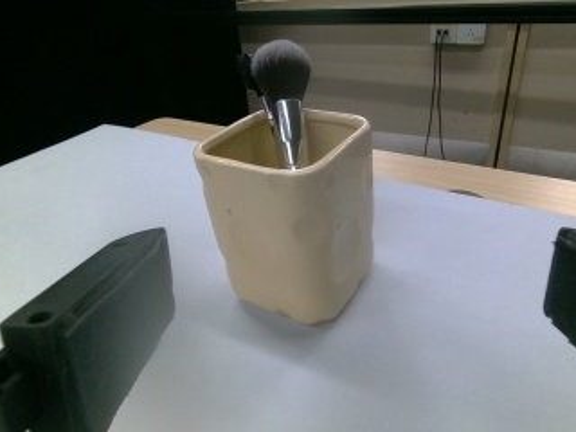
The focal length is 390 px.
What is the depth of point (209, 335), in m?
0.243
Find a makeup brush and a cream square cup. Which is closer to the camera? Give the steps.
Makeup brush: at (279, 58), depth ≈ 22.7 cm
Cream square cup: at (290, 216), depth ≈ 19.0 cm
Comparison: 19.0 < 22.7
Answer: cream square cup
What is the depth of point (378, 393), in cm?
20.2
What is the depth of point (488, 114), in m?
1.341
